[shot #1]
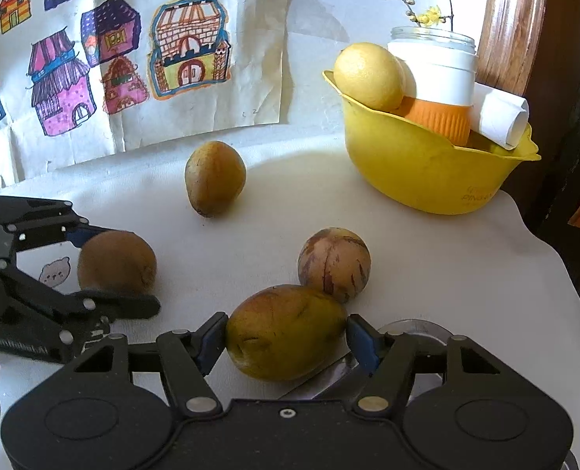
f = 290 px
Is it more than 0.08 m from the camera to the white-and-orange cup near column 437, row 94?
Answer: Yes.
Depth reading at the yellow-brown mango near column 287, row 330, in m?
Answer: Approx. 0.126 m.
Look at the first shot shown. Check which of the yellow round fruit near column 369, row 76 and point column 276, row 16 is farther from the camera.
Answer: Point column 276, row 16.
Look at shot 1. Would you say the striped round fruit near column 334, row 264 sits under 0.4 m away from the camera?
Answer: Yes.
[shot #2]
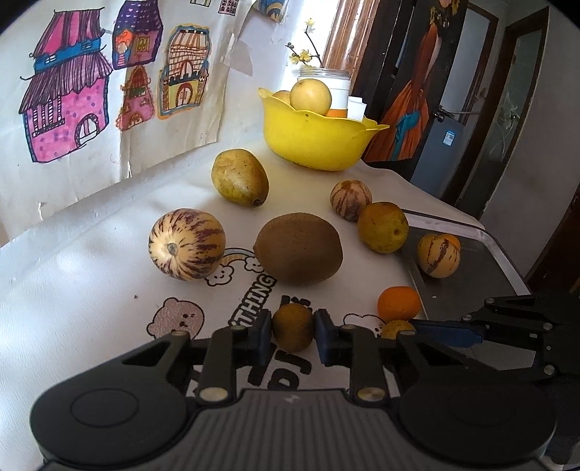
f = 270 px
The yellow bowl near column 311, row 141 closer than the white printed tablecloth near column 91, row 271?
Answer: No.
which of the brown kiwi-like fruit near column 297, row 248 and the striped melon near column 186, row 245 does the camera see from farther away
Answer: The brown kiwi-like fruit.
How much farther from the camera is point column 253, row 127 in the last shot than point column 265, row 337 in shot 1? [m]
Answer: 0.307 m.
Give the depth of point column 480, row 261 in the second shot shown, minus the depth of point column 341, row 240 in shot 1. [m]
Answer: 0.125 m.
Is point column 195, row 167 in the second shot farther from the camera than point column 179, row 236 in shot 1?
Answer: Yes.
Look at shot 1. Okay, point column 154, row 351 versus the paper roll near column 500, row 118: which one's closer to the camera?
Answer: Point column 154, row 351.
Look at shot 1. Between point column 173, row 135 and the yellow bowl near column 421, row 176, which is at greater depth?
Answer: Point column 173, row 135.
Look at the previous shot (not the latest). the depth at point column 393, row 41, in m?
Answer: Approx. 0.197 m.
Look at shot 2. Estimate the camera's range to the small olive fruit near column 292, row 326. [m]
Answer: Approx. 0.139 m.
